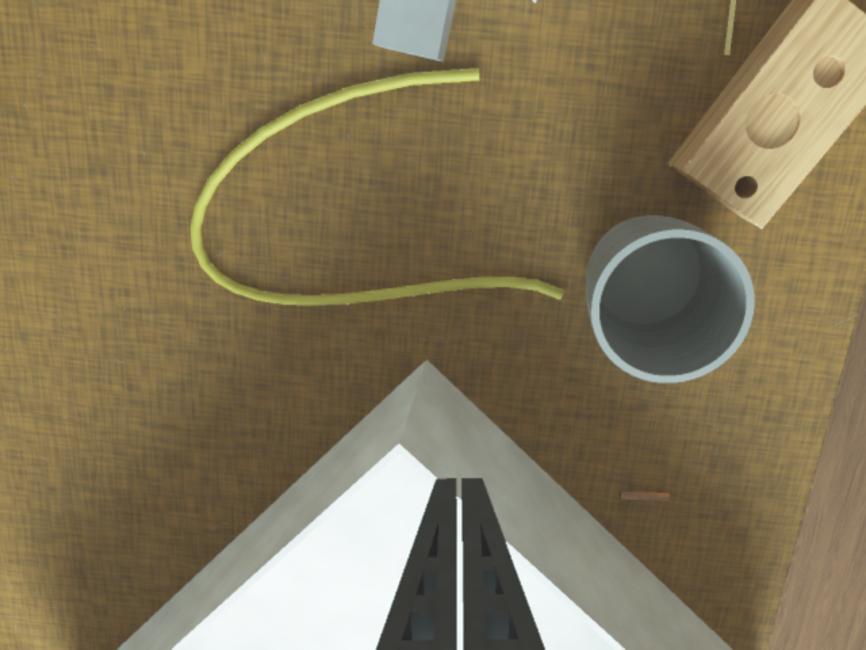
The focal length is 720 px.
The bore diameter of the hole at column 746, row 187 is 0.5 inches.
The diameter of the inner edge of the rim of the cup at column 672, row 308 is 2.8 inches.
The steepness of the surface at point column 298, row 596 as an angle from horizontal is 0°.
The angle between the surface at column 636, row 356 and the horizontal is 89°.
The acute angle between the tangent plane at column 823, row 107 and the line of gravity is 90°.
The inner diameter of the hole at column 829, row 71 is 0.6 inches.
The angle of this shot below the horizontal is 71°.
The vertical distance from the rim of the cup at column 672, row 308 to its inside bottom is 2.8 inches.
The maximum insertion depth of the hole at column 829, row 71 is 0.2 inches.
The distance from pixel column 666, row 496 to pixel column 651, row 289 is 5.5 inches.
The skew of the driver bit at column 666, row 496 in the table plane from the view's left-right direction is 1°.
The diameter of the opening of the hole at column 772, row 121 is 1.0 inches.
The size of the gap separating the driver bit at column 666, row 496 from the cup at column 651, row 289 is 4.4 inches.
